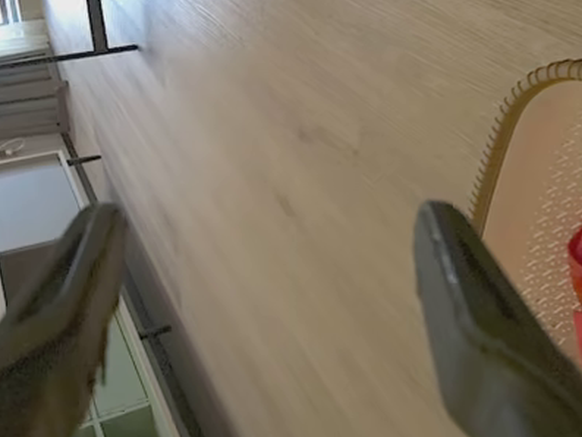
[INFO] the point at x=195, y=3/the point at x=50, y=131 closer to camera: point at x=195, y=3
[INFO] closest to lens, the point at x=261, y=260 or the point at x=315, y=128: point at x=315, y=128
[INFO] the point at x=314, y=69 depth estimate (m): 1.00
